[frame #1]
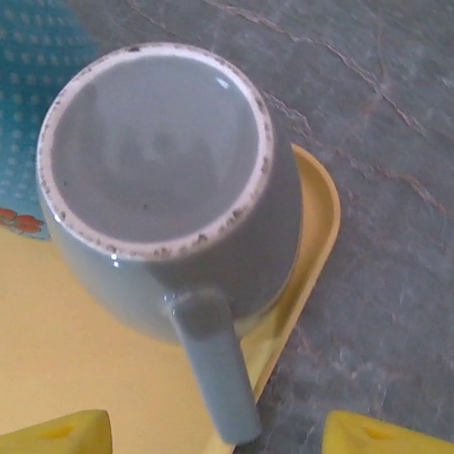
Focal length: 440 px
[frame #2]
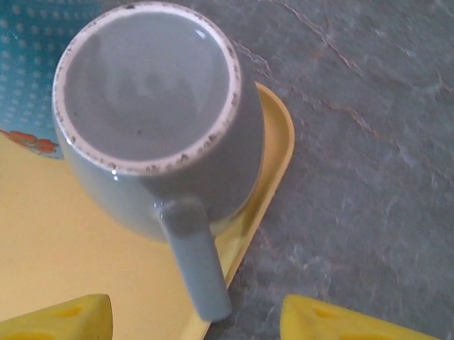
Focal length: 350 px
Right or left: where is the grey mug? left
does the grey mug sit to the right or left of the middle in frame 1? left
